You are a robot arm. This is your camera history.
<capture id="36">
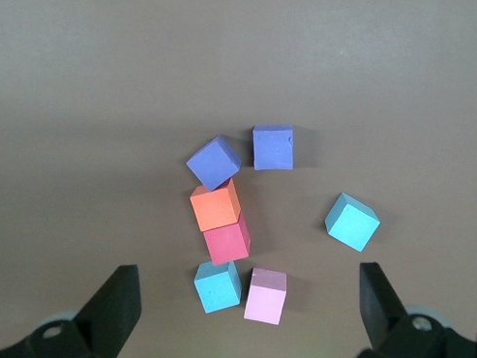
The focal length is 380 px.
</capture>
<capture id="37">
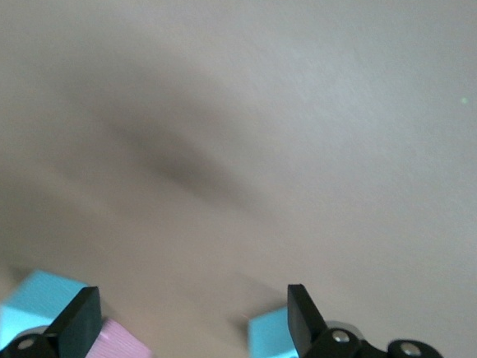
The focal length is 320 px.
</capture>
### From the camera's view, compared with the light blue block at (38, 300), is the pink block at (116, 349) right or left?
Right

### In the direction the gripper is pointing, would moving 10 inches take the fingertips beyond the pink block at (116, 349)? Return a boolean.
True

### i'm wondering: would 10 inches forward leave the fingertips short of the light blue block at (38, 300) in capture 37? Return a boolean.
False

